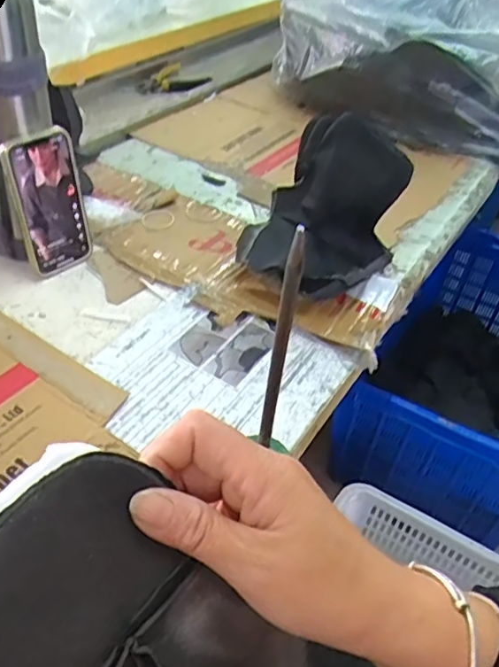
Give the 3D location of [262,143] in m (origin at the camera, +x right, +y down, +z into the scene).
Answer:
(0.022, -0.323, 0.985)

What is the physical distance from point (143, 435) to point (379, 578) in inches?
11.59

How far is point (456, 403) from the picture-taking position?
1.49m

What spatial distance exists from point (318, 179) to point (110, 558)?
524 mm

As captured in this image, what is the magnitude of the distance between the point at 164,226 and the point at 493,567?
80.8 cm

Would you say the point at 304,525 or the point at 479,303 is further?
the point at 479,303

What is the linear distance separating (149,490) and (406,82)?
91.1 cm

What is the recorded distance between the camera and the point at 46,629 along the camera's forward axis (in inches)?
8.57

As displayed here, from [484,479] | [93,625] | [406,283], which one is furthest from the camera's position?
[484,479]

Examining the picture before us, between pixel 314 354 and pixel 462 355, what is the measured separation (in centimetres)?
109.4

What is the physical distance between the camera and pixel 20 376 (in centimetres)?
53.7

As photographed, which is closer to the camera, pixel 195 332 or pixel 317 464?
pixel 195 332

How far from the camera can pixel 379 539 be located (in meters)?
1.10

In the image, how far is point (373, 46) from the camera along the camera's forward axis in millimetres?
964

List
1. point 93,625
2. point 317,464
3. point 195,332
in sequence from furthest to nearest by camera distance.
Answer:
point 317,464 → point 195,332 → point 93,625

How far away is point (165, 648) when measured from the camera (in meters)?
0.24

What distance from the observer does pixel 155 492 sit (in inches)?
9.67

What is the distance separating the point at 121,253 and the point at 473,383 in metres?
1.16

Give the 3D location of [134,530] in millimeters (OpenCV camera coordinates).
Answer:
(-49, 85, 245)

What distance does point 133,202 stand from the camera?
0.79 metres

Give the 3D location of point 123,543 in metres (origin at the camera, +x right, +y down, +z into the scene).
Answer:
(-0.054, 0.089, 0.242)

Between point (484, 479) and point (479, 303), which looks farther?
point (479, 303)

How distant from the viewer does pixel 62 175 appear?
62.0 cm
